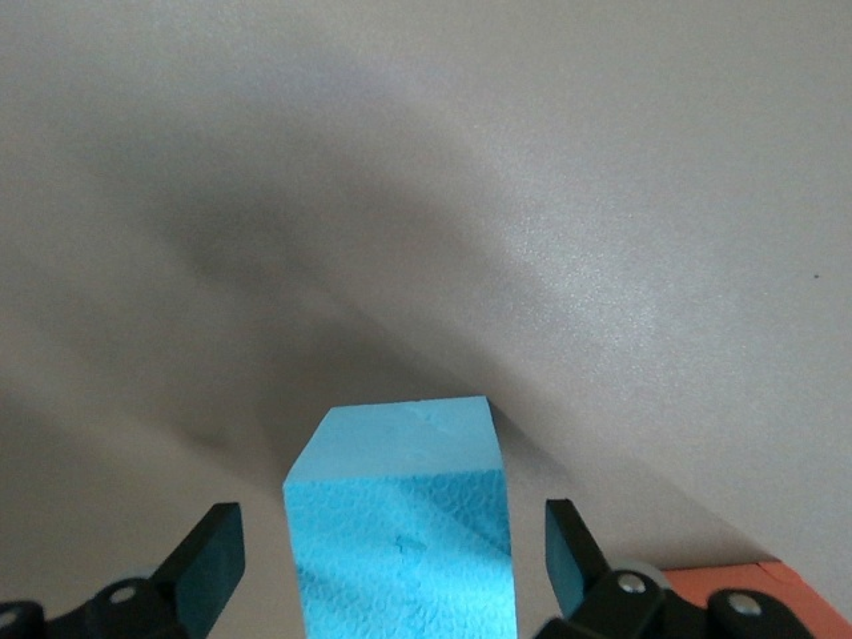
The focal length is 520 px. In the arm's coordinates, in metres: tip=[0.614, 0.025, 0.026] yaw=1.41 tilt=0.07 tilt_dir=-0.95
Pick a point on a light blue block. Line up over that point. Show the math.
Light blue block: at (394, 489)
Going straight down, the gripper lands at: (394, 509)
Error right in the image: about 0.004 m
Error up in the image: about 0.022 m
Image right, in the arm's axes = (cos(yaw), sin(yaw)) = (cos(1.41), sin(1.41)) = (0.160, 0.987)
Image up, in the arm's axes = (-sin(yaw), cos(yaw)) = (-0.987, 0.160)
Move = error right * image right + error up * image up = 0.004 * (0.160, 0.987) + 0.022 * (-0.987, 0.160) = (-0.021, 0.007) m
Goal = tip + move = (0.614, 0.025) + (-0.021, 0.007) = (0.593, 0.032) m
Length of the move = sqrt((-0.021)^2 + 0.007^2) = 0.022 m
Lined up already (within 0.02 m)? 0.022 >= 0.02, so no
